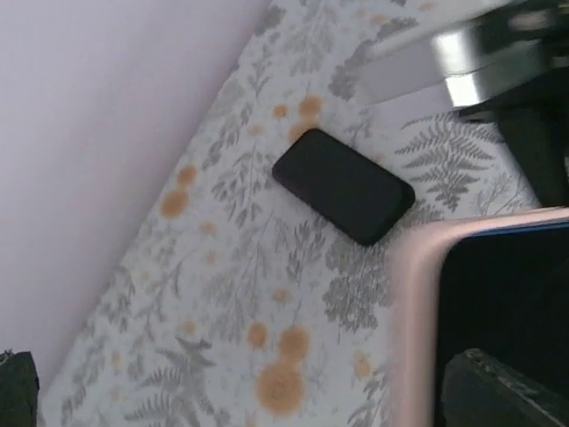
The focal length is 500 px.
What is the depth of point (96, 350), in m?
0.57
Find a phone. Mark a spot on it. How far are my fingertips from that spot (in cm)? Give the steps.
Where the fingertips would meet: pixel (239, 378), depth ~ 9.5 cm
Phone: pixel (362, 198), depth ~ 49.4 cm
Forward = object depth - fingertip depth = 49.4 - 9.5 = 39.9 cm
Right of the fingertips ~ 12.9 cm
Down from the fingertips ~ -3.4 cm
Total distance = sqrt(forward**2 + right**2 + down**2) = sqrt(39.9**2 + 12.9**2 + (-3.4)**2) = 42.1 cm
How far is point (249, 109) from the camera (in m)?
0.64
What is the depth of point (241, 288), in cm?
52.1
